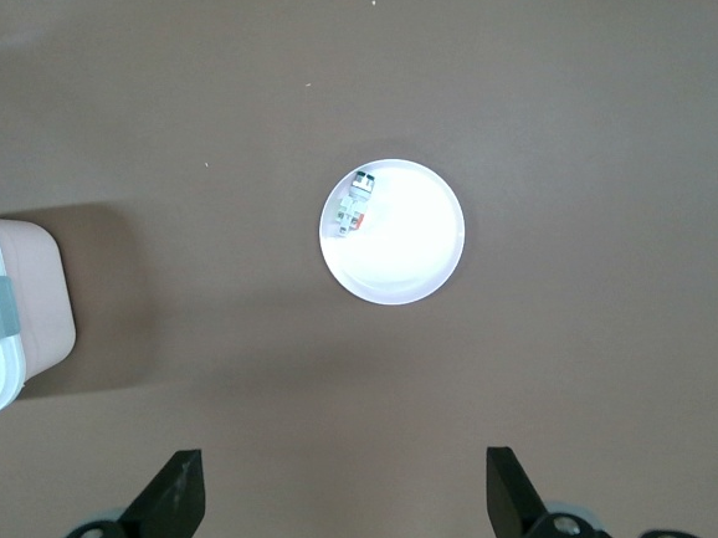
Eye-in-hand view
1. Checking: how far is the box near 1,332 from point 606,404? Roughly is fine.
approximately 73 centimetres
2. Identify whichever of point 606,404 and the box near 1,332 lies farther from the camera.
point 606,404
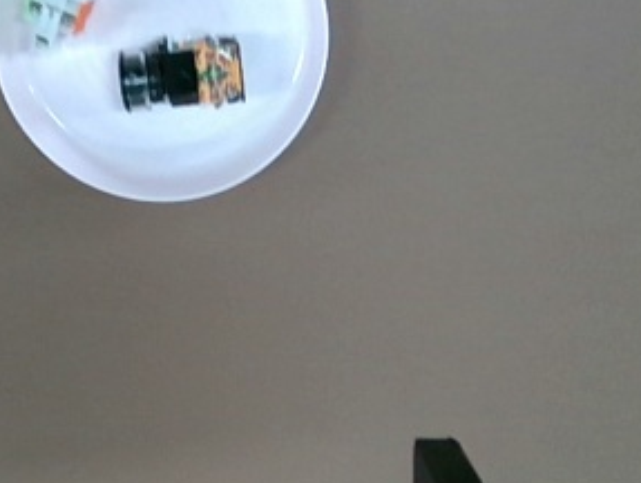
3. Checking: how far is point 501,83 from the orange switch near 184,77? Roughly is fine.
approximately 18 centimetres
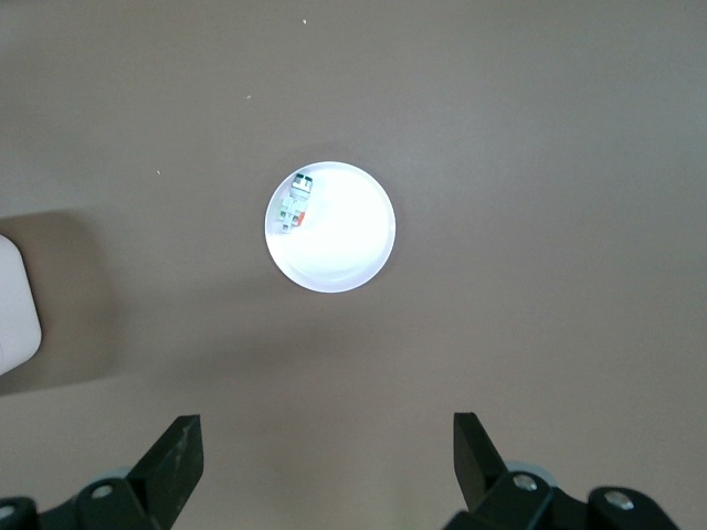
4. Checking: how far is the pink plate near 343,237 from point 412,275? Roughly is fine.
approximately 12 centimetres
